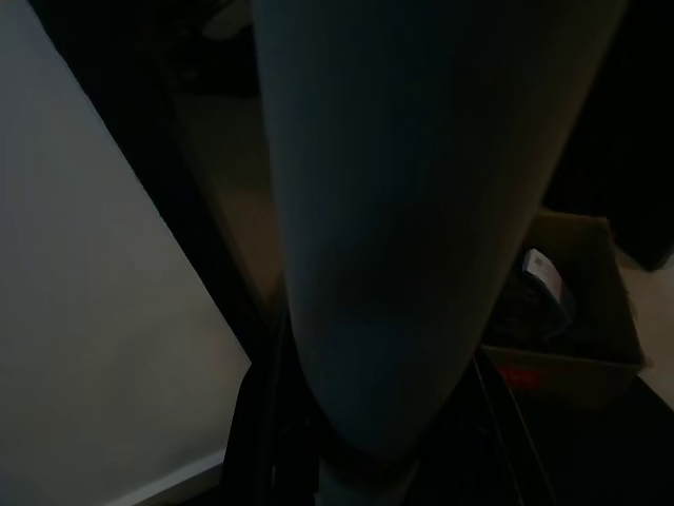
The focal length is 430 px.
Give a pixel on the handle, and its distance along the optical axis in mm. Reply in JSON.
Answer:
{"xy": [400, 232], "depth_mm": 51}

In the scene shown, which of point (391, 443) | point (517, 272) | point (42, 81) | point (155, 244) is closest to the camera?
point (391, 443)

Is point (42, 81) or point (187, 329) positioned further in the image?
point (187, 329)

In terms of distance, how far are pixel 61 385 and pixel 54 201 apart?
0.681ft

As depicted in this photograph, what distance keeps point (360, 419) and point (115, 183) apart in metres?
0.281

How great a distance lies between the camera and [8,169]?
0.254m

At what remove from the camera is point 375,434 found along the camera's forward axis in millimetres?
67

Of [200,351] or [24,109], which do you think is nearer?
[24,109]

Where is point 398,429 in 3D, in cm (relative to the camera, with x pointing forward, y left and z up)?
(6.7, -0.9, -2.8)

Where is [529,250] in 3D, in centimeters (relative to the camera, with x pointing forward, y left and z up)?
(77.8, -34.2, -0.1)

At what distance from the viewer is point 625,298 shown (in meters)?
0.682

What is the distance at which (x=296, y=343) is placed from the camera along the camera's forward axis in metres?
0.068

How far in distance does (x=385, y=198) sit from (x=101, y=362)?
16.90 inches

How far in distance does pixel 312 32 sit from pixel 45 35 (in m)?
0.245

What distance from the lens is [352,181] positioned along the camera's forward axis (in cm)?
4.9

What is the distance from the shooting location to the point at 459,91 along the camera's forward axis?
1.77 inches

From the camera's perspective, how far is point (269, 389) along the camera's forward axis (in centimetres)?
6.7

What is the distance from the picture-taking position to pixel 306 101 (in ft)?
0.158
